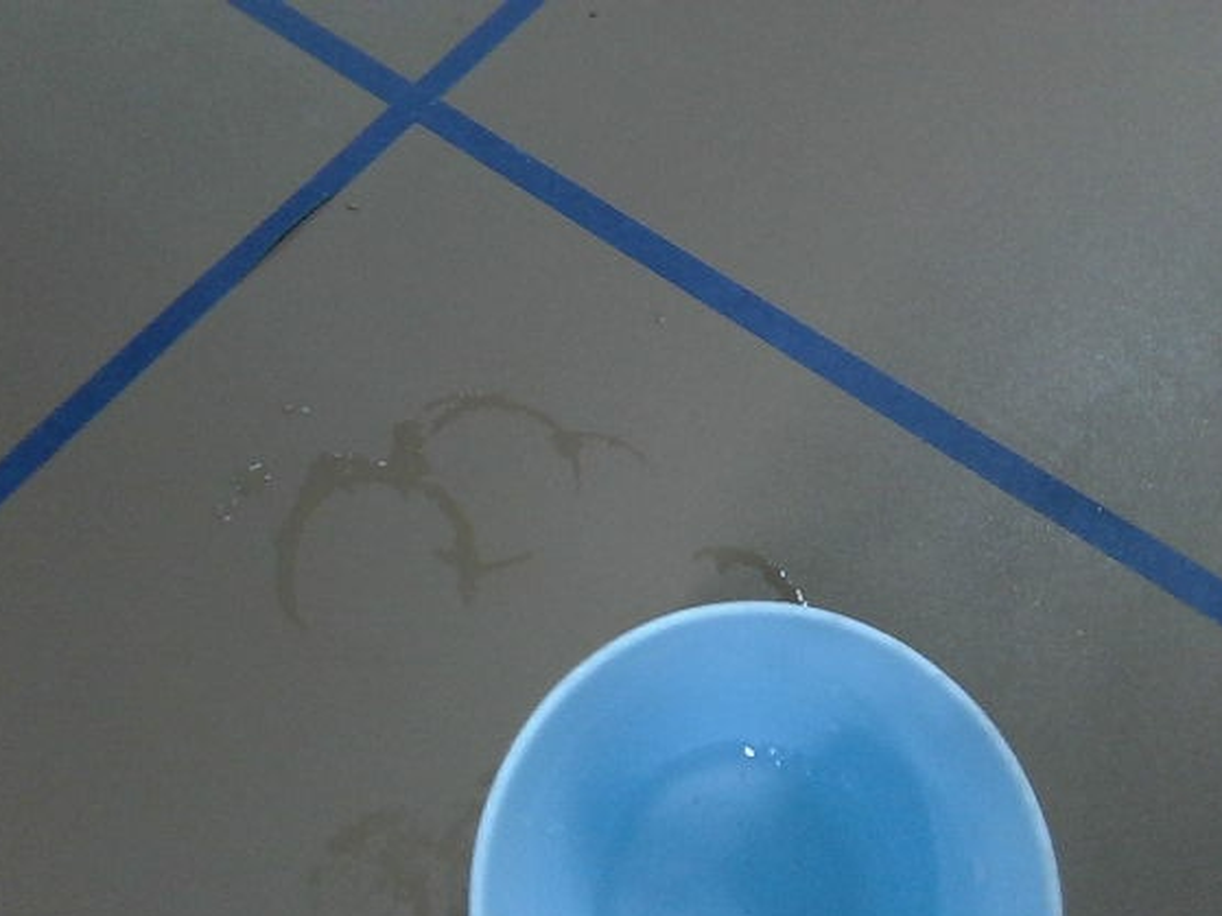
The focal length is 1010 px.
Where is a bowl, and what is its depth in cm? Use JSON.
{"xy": [764, 836], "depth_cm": 20.5}
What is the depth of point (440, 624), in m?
0.235
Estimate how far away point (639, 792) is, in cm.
20.6
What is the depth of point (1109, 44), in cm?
28.7
